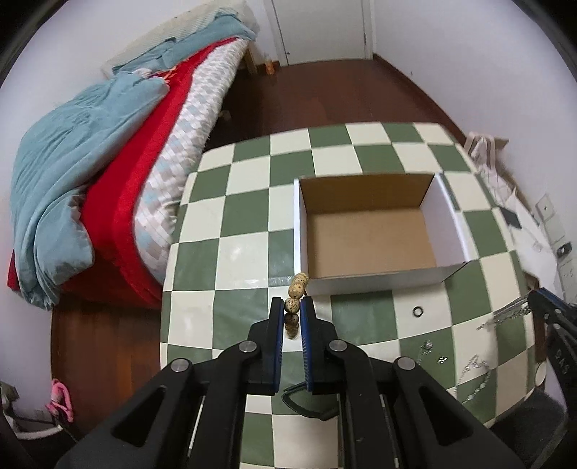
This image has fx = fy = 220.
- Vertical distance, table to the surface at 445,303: 0.0 inches
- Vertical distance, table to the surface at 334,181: 2.4 inches
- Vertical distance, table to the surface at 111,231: 1.7 inches
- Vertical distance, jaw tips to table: 5.0 inches
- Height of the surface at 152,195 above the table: 0.7 inches
